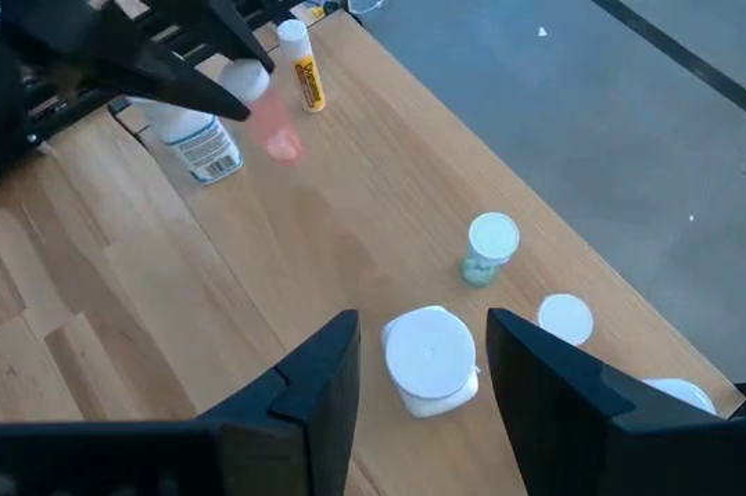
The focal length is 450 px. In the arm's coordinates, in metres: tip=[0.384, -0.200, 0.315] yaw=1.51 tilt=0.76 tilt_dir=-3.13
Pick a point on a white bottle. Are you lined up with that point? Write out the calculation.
White bottle: pixel (430, 360)
Where the gripper would land if lowered vertically: (428, 375)
Gap right in the picture ≈ 0.002 m
Gap up in the picture ≈ 0.007 m
Picture right, in the arm's axes = (cos(yaw), sin(yaw)) = (cos(1.51), sin(1.51)) = (0.061, 0.998)
Picture up, in the arm's axes = (-sin(yaw), cos(yaw)) = (-0.998, 0.061)
Move = gap right · picture right + gap up · picture up = 0.002 · (0.061, 0.998) + 0.007 · (-0.998, 0.061) = (-0.007, 0.002) m
New position = tip + move = (0.384, -0.200) + (-0.007, 0.002) = (0.377, -0.198) m
Distance to move = √((-0.007)² + 0.002²) = 0.007 m
Lined up (within 0.02 m)? 0.007 < 0.02, so yes
